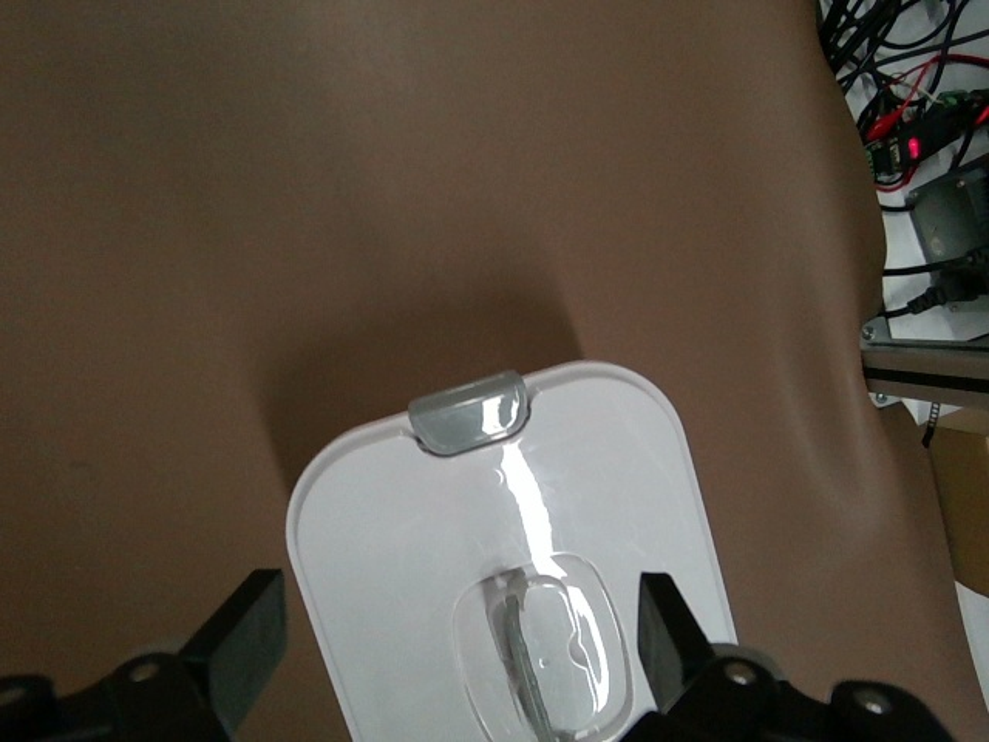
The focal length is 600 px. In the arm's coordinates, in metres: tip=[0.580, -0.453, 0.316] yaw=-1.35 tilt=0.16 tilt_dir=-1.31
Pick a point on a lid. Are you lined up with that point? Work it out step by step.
Lid: pixel (475, 534)
Going straight down, the gripper lands at: (432, 466)
Error right in the image ≈ 0.024 m
Error up in the image ≈ -0.041 m
Image right, in the arm's axes = (cos(yaw), sin(yaw)) = (cos(-1.35), sin(-1.35)) = (0.219, -0.976)
Image up, in the arm's axes = (-sin(yaw), cos(yaw)) = (0.976, 0.219)
Move = error right · image right + error up · image up = 0.024 · (0.219, -0.976) + (-0.041) · (0.976, 0.219) = (-0.035, -0.032) m
Target = tip + move = (0.580, -0.453) + (-0.035, -0.032) = (0.545, -0.485) m
Distance to move = √((-0.035)² + (-0.032)²) = 0.047 m
Lined up (within 0.02 m)? 0.047 ≥ 0.02, so no
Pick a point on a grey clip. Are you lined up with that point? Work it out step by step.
Grey clip: pixel (472, 416)
Going straight down, the gripper lands at: (432, 466)
Error right in the image ≈ 0.023 m
Error up in the image ≈ 0.028 m
Image right, in the arm's axes = (cos(yaw), sin(yaw)) = (cos(-1.35), sin(-1.35)) = (0.219, -0.976)
Image up, in the arm's axes = (-sin(yaw), cos(yaw)) = (0.976, 0.219)
Move = error right · image right + error up · image up = 0.023 · (0.219, -0.976) + 0.028 · (0.976, 0.219) = (0.032, -0.016) m
Target = tip + move = (0.580, -0.453) + (0.032, -0.016) = (0.612, -0.469) m
Distance to move = √(0.032² + (-0.016)²) = 0.036 m
Lined up (within 0.02 m)? 0.036 ≥ 0.02, so no
